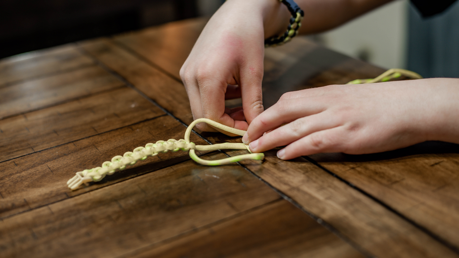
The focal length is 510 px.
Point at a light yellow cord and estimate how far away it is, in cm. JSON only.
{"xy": [165, 148], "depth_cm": 40.7}
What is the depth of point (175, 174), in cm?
39.4
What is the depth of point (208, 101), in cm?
43.8
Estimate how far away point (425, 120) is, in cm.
39.2
